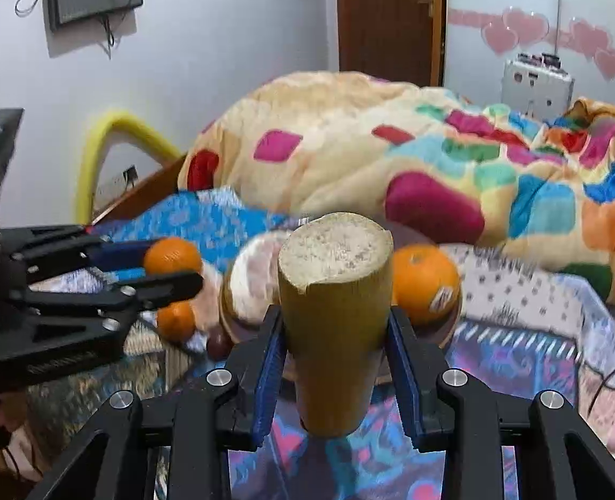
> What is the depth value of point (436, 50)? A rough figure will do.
Somewhere near 157 centimeters.
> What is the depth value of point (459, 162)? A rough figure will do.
Somewhere near 54 centimeters.
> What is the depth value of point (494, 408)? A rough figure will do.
Somewhere near 6 centimeters.
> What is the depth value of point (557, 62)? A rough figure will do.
Somewhere near 109 centimeters.
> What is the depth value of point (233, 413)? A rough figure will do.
Somewhere near 7 centimeters.
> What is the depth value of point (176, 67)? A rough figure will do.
Somewhere near 128 centimeters.
